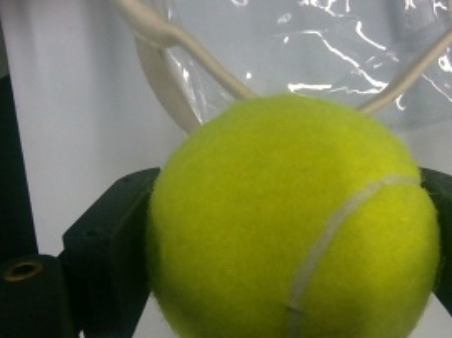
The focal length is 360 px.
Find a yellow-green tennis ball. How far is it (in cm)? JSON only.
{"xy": [294, 257], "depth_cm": 6.4}
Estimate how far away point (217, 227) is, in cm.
6.8
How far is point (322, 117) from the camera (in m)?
0.08
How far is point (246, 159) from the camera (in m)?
0.07
